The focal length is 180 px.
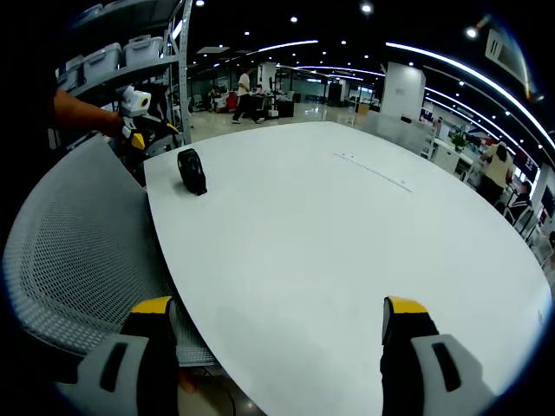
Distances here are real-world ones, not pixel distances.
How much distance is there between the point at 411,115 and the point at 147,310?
638.7 centimetres

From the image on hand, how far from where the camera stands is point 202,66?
4.477 m

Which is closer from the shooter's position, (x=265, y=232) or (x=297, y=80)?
(x=265, y=232)

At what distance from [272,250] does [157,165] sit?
0.516 m

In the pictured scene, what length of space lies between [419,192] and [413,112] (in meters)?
5.823

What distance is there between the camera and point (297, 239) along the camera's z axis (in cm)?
28.6

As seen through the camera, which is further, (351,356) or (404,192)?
(404,192)

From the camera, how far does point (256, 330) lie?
0.174 m

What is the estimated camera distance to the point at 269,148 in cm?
60.1

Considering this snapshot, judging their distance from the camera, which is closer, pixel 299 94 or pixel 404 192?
pixel 404 192

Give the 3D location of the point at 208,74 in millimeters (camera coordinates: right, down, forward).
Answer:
(-2569, -5007, 4765)

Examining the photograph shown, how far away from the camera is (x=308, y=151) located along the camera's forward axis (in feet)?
1.973

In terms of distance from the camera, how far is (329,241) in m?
0.285

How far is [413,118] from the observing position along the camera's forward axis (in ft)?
12.848

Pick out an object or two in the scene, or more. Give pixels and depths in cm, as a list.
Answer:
- tape measure (192, 169): 35.4 cm

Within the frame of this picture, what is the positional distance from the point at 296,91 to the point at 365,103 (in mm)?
2493

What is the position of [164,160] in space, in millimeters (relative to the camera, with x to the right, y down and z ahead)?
(-410, -191, 534)

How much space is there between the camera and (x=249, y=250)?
0.869ft
